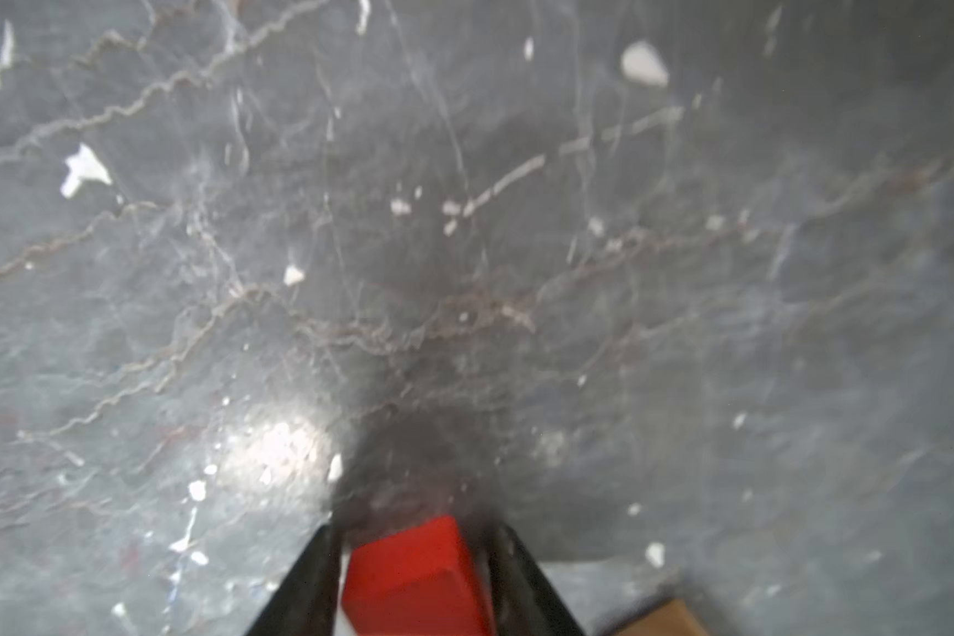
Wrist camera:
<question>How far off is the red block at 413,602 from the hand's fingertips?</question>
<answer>1.4 centimetres.</answer>
